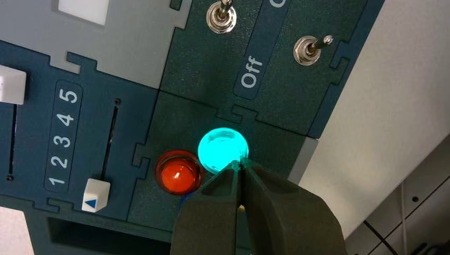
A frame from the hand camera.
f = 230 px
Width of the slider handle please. 0.6 inches
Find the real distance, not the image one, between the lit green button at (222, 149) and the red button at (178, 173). 1.3 inches
